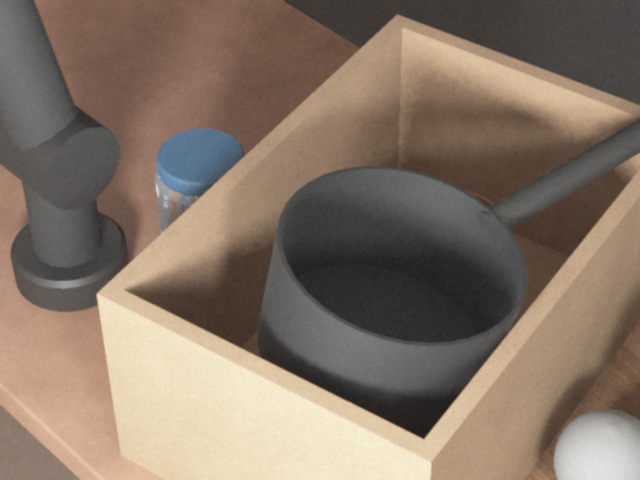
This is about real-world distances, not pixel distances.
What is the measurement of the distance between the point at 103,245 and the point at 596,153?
0.409 metres

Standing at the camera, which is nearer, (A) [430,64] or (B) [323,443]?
(B) [323,443]

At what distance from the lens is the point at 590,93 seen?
4.016 ft

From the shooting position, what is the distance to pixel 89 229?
1273 mm

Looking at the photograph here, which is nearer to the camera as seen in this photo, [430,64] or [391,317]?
[391,317]

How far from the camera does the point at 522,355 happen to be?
3.423ft

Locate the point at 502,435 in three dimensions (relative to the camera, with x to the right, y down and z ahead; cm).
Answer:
(12.2, 13.1, 107.6)

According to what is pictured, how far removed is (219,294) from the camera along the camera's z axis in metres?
1.197

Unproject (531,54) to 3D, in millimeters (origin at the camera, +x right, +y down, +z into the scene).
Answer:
(218, -191, 1654)

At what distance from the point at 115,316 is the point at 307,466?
163 mm

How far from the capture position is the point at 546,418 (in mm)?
1156

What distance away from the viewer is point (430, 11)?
174.1 centimetres

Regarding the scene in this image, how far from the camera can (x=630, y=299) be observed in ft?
4.041

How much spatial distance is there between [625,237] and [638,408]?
0.486 ft

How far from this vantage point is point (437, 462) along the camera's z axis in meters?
0.977

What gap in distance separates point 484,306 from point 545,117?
197mm

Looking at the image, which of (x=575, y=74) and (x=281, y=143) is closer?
(x=281, y=143)
